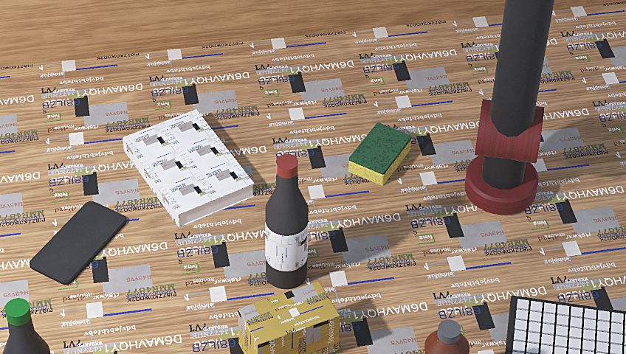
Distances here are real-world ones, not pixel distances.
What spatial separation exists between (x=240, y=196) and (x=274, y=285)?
0.177 m

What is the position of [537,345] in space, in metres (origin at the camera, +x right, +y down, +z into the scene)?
(0.310, 0.233, 2.090)

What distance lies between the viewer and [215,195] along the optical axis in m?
2.261

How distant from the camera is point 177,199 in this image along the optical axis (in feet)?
7.396

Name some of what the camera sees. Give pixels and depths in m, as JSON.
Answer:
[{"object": "box", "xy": [290, 324], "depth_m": 2.031}, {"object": "sponge", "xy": [379, 153], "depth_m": 2.327}]

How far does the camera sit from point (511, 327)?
2.116 m

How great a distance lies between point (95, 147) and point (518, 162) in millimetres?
659

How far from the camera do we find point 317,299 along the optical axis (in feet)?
6.763

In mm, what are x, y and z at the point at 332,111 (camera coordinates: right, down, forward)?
(32, -105, 2436)

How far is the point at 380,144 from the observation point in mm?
2341

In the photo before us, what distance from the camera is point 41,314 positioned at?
7.002 ft

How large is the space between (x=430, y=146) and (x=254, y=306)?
48.1cm

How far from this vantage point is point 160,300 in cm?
215.6

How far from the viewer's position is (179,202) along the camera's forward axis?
2250 millimetres

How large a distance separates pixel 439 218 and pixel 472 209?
5.6 cm

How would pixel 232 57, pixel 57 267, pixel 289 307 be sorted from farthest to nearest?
pixel 232 57 → pixel 57 267 → pixel 289 307

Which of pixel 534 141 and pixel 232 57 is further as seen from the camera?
pixel 232 57

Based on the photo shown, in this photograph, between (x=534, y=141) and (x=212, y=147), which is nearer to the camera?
(x=534, y=141)
